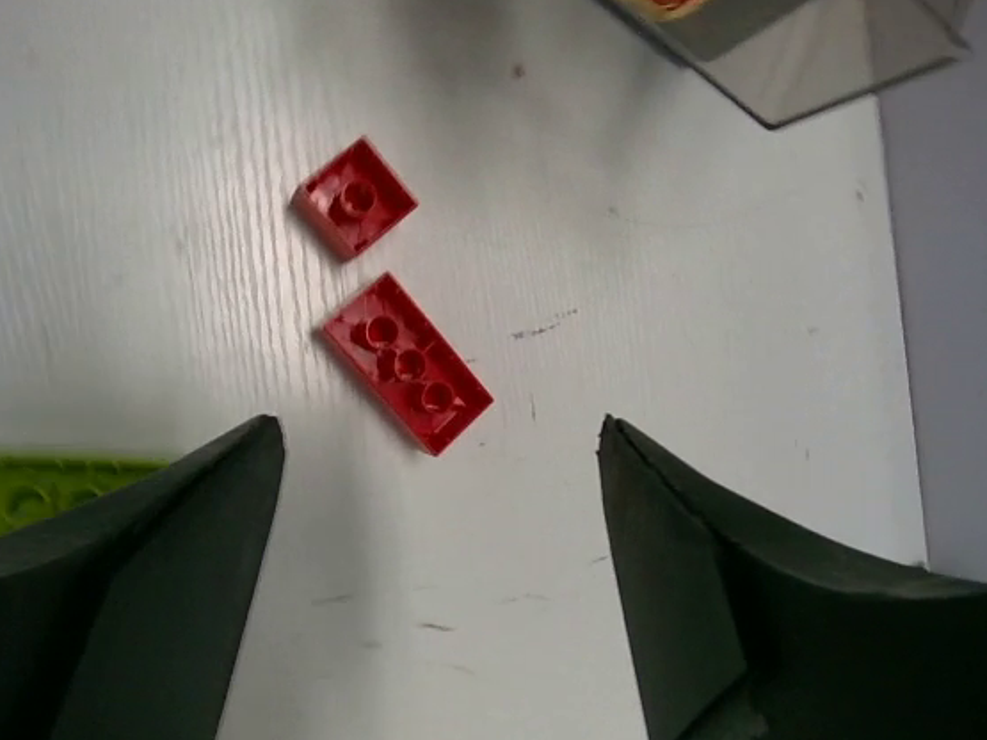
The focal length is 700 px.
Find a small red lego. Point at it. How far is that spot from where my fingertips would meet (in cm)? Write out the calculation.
Where the fingertips would meet: at (438, 435), depth ≈ 14.9 cm
Small red lego: at (383, 337), depth ≈ 26.0 cm
Ahead = object depth − fingertip depth = 26.0 − 14.9 = 11.1 cm
Right of the fingertips ≈ -2.5 cm
Down from the fingertips ≈ -2.4 cm
Total distance = √(ahead² + right² + down²) = √(11.1² + (-2.5)² + (-2.4)²) = 11.6 cm
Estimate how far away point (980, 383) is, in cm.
35.0
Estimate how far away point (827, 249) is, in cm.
36.3
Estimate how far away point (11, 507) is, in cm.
20.9
